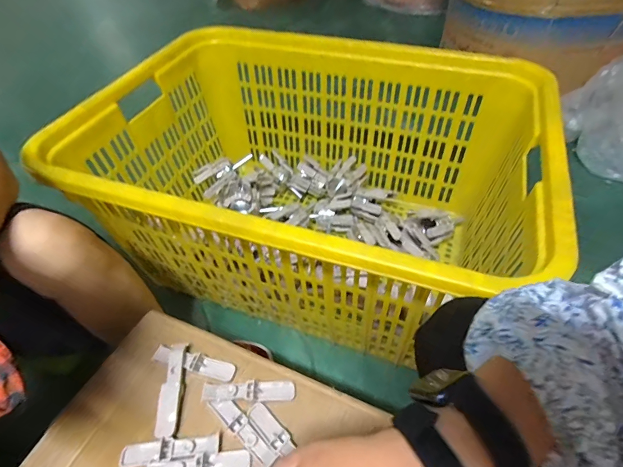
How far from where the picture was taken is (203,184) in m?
1.005

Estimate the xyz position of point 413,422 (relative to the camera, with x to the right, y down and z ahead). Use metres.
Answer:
(0.068, 0.126, 0.239)

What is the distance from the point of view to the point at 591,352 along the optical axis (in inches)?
8.71

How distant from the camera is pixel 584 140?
1.101 metres

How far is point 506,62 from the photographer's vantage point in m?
0.719

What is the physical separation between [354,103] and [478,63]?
28.8 centimetres

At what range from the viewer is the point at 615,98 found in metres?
1.040

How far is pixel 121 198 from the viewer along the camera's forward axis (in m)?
0.507

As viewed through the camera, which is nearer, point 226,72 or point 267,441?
point 267,441

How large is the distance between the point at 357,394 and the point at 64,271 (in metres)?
0.534

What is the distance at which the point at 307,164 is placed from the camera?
101.7 cm

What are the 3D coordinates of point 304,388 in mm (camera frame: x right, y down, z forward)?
(-8, 173, 401)

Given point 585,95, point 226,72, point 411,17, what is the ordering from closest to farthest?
point 226,72
point 585,95
point 411,17

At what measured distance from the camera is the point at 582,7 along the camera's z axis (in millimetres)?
1009

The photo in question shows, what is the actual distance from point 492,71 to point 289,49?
1.503 feet

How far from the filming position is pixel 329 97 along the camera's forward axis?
0.912 metres

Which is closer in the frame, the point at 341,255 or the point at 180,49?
the point at 341,255

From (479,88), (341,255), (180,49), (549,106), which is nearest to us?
(341,255)

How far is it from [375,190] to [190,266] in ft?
1.723

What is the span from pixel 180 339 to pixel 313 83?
2.298 feet

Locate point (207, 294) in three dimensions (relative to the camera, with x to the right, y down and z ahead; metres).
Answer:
(-0.228, 0.135, 0.792)

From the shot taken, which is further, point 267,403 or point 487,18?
point 487,18

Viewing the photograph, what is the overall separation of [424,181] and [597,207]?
0.541m
